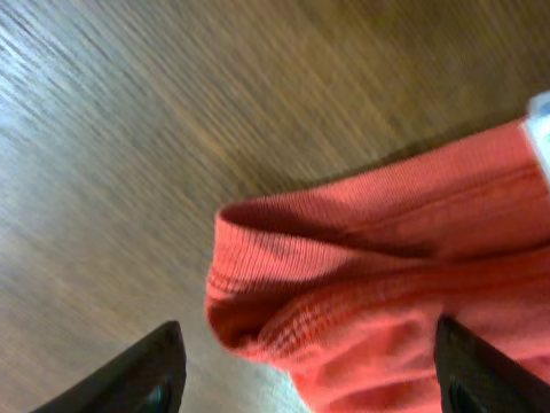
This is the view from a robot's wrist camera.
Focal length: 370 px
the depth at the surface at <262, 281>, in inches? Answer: 4.5 in
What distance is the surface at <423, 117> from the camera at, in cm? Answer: 9.3 cm
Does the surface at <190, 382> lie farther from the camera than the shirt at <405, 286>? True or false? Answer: true
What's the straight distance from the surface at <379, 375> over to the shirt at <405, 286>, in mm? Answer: 33 mm
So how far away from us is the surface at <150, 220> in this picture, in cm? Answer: 11.8 cm
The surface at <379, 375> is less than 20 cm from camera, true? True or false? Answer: true
